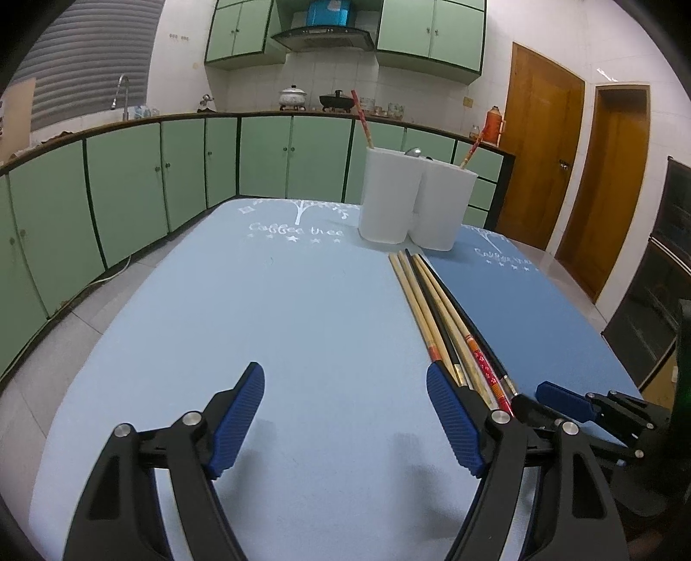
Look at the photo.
Q: From this vantage point, how far off is the light blue mat located at (259, 323), in mm? Leave out the unit.
A: 200
Q: Looking from the camera, how much further away is point (396, 144) than point (315, 381), in mm? Leave out the unit.
A: 1464
Q: Is point (267, 292) out past 420 millimetres from the camera?
A: no
Q: From where this photo was taken, how far away is point (356, 200), in mm? Leave out the unit.
A: 1932
Q: Please verify whether the lens is less than 2000 millimetres from point (418, 131).
A: yes
Q: Find the distance between point (436, 273) and the camera. Measure in mm. Leave out the unit.
A: 306
